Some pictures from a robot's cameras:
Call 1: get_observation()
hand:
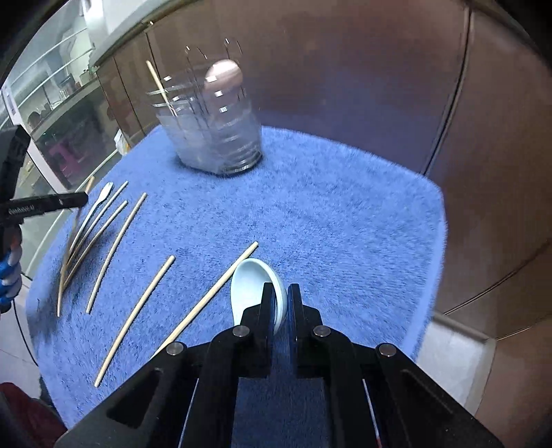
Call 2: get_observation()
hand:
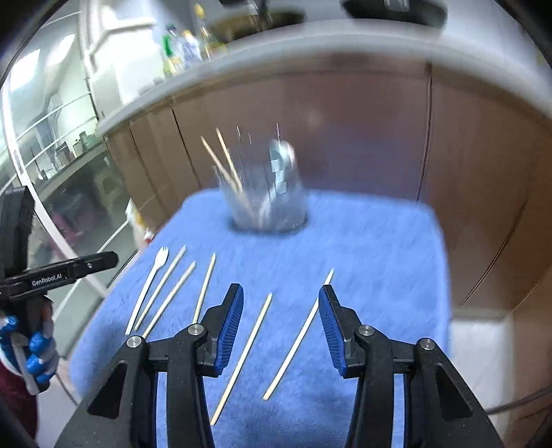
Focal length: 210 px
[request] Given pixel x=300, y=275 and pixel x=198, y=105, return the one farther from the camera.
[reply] Pixel x=198, y=105 is more distant.
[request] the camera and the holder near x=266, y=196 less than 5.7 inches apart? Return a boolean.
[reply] false
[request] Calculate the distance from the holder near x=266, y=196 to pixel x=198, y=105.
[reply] 11.7 inches or so.
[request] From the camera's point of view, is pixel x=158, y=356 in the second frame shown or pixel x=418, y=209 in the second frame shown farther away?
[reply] The farther one is pixel x=418, y=209 in the second frame shown.
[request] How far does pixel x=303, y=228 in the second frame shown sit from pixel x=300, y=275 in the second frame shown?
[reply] Around 3.9 inches, point to point.
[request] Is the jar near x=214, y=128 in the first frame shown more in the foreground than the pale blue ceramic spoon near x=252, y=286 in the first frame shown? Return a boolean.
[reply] false
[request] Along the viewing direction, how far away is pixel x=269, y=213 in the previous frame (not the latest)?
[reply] 8.9 inches or so.
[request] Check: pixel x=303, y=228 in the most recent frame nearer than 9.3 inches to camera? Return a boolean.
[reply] false
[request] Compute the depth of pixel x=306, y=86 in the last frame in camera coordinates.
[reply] I'd say 11.9 inches.
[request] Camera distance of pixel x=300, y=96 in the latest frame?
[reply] Looks like 12.6 inches.
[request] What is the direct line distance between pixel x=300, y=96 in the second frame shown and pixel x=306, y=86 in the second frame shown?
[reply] Around 0.9 inches, point to point.
